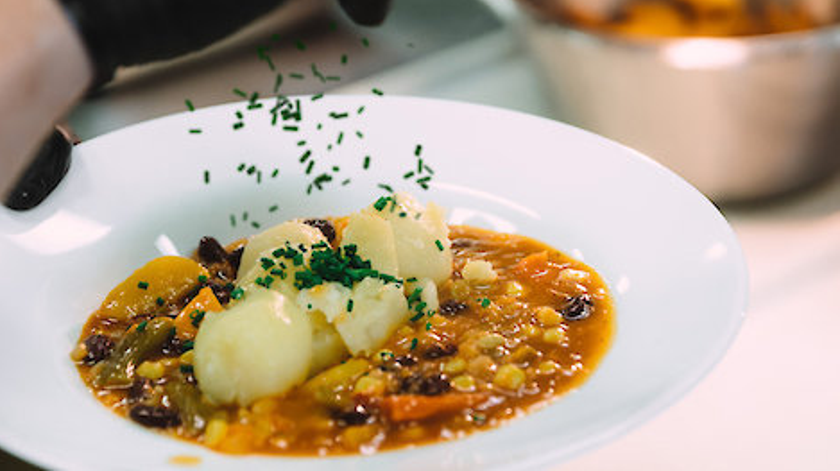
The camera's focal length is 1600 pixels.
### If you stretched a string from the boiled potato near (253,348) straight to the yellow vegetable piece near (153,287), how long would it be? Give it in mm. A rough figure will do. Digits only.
73

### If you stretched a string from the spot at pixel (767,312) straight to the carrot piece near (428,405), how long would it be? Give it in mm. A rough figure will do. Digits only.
176

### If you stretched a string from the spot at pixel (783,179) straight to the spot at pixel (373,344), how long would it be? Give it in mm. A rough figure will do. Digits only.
233

